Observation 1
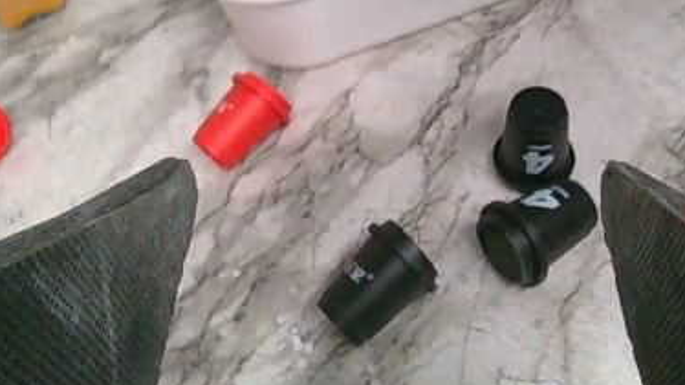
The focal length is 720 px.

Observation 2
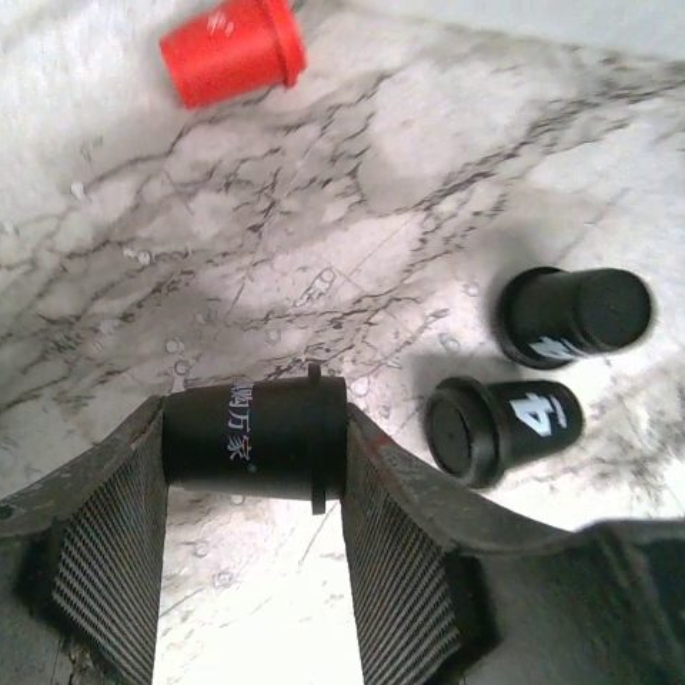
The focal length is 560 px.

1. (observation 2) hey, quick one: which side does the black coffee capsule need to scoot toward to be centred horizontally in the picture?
left
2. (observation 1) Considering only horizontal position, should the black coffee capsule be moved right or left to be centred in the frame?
left
